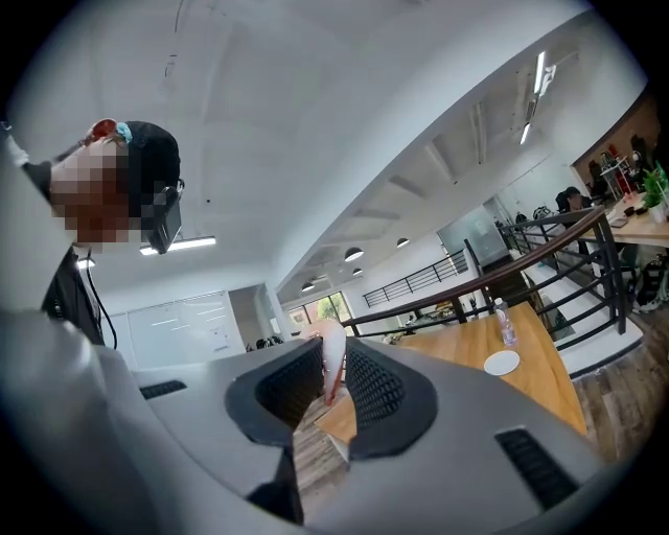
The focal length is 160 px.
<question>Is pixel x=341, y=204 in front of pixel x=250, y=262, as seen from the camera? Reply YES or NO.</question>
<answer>YES</answer>
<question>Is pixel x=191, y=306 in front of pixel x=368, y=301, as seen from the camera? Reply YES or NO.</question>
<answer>YES</answer>
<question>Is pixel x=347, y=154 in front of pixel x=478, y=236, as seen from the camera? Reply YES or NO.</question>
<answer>YES</answer>
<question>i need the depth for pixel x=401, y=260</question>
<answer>6.22 meters</answer>
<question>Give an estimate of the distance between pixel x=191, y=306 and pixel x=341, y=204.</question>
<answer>2.82 meters</answer>
